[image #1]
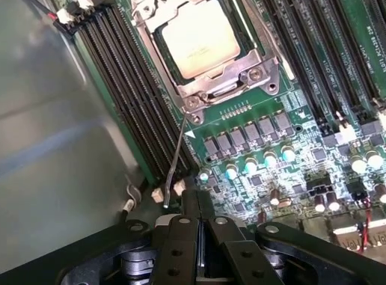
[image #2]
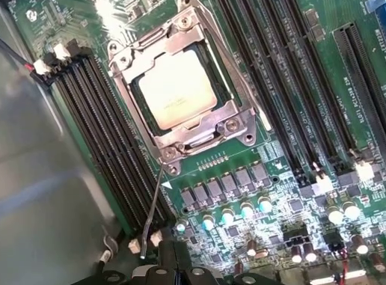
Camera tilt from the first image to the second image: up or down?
Up
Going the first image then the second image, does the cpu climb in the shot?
No
